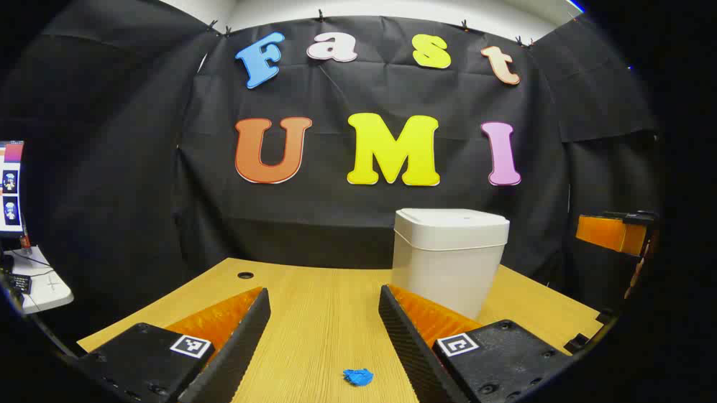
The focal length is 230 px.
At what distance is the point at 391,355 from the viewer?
32.1cm

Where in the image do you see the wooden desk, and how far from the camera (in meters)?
(317, 320), 0.436 meters

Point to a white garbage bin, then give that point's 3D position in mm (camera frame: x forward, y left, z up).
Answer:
(449, 258), at (322, -140, -97)

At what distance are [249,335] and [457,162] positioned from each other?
34.71 inches

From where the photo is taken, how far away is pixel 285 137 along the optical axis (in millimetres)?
757

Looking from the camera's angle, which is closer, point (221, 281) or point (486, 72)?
point (221, 281)

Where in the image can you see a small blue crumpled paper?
(359, 377)

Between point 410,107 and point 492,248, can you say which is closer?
point 492,248

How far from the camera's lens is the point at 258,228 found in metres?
0.735

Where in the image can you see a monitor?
(2, 187)

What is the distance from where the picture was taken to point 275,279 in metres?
0.628

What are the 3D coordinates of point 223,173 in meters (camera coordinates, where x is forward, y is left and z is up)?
(0.717, 0.482, 0.114)

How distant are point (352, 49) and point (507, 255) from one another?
114.3 cm

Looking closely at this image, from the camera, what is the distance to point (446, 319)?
93 millimetres

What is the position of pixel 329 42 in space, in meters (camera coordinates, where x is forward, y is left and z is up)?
(0.767, 0.099, 0.786)

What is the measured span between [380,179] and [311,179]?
239mm

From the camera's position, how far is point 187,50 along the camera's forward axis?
0.571 metres

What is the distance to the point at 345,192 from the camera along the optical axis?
2.540 ft

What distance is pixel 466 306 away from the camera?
1.109 feet

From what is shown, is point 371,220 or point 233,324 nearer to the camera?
point 233,324

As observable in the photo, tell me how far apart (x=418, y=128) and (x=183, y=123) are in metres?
0.928
